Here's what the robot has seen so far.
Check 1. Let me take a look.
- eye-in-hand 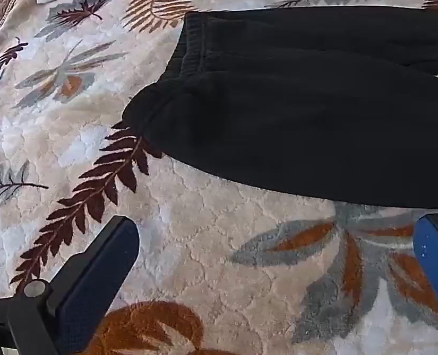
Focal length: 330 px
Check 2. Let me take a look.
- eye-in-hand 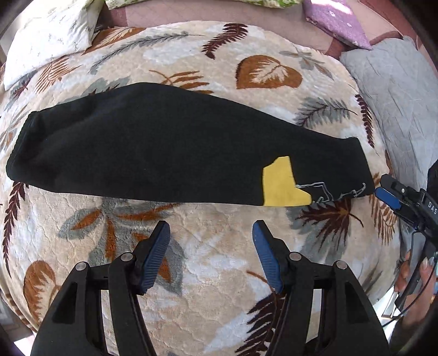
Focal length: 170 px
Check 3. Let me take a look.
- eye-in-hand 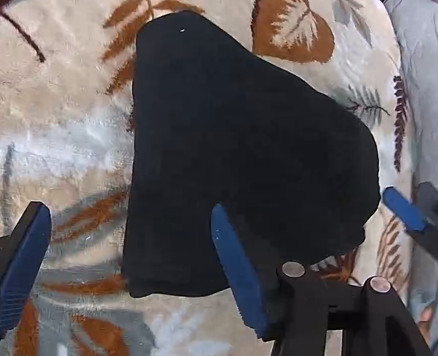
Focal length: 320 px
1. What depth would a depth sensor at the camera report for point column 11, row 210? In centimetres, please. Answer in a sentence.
Point column 11, row 210 sits about 13.4 centimeters away.
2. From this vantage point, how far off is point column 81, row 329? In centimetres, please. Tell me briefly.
15.1 centimeters.
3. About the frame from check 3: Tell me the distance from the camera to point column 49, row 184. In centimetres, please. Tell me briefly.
Roughly 14.7 centimeters from the viewpoint.
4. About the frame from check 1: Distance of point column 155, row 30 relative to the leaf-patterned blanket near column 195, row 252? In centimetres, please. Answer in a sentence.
They're about 31.5 centimeters apart.
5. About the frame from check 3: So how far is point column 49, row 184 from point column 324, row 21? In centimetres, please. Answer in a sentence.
The distance is about 36.9 centimeters.
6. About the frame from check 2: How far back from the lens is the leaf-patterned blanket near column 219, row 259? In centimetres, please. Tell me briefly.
Maybe 15.0 centimeters.
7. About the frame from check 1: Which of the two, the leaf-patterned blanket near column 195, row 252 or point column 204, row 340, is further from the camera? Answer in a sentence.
The leaf-patterned blanket near column 195, row 252 is deeper.
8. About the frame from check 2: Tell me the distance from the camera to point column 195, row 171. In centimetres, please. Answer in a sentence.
It's roughly 17.1 centimeters from the lens.
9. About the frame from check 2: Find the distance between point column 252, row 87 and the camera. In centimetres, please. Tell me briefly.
Estimated at 23.0 centimeters.
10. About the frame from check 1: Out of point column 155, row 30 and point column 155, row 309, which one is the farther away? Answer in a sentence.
Point column 155, row 30 sits farther back.
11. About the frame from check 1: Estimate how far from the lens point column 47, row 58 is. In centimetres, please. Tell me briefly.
Looks like 42.2 centimeters.
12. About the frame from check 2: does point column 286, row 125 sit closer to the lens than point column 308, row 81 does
yes
